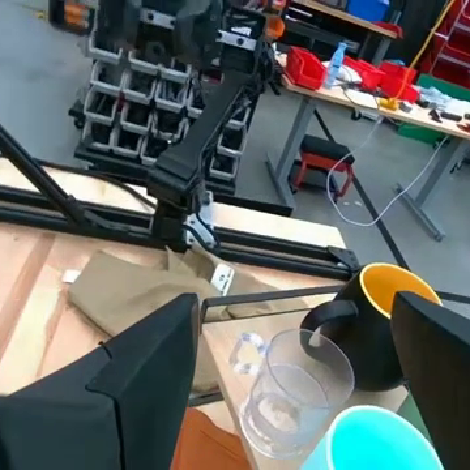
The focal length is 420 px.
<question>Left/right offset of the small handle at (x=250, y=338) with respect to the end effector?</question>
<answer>1.5 centimeters to the left.</answer>
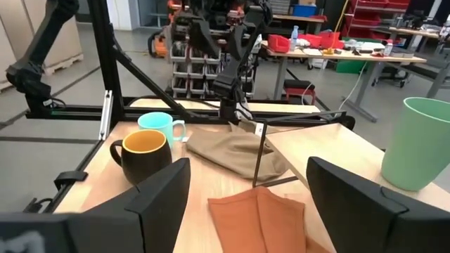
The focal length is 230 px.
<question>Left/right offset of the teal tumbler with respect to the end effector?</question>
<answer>24.9 centimeters to the right.</answer>
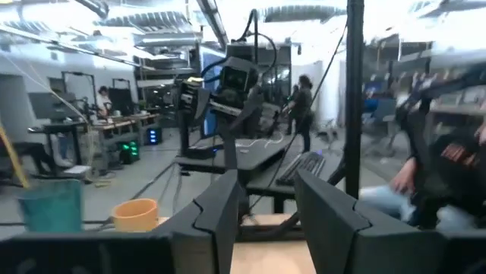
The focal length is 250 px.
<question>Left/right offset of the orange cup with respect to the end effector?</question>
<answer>20.5 centimeters to the left.</answer>
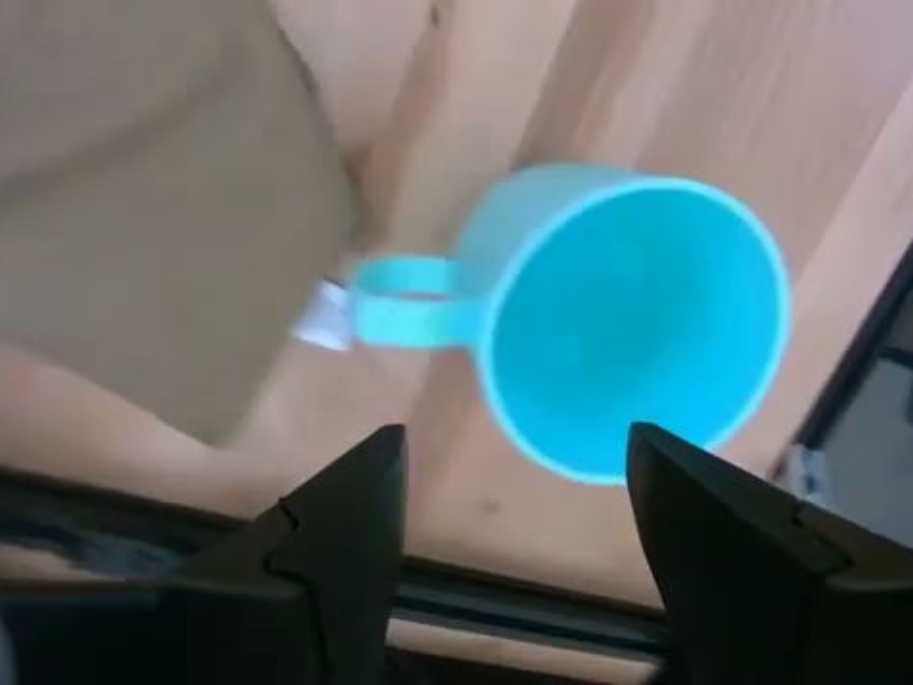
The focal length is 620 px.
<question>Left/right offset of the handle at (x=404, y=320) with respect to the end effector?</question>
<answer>2.6 centimeters to the left.</answer>
